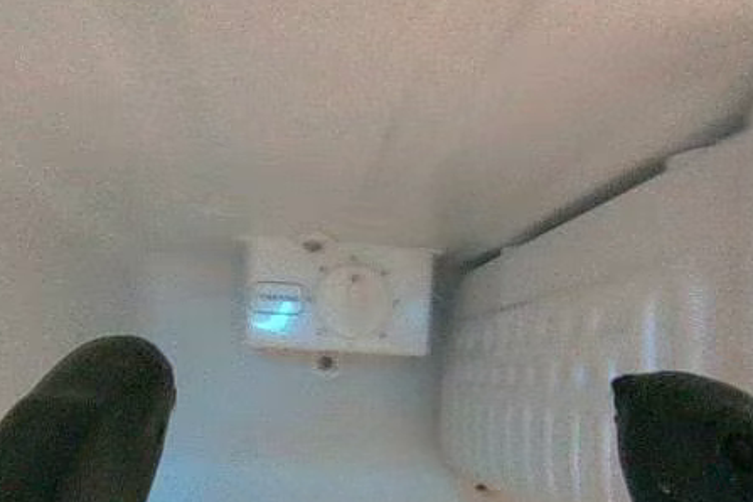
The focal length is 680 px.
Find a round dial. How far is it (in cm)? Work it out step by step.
Pixel: (356, 307)
Opposite edges: (345, 264), (363, 338)
Span in the image = √((363 − 345)² + (338 − 264)²) = 76 px
Real span ≈ 3.2 cm
Depth = focal length × real span / span in the image = 680 × 3.2 / 76 = 28.6 cm
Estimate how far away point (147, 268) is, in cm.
32.2
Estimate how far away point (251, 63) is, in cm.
15.0
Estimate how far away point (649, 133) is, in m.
0.165
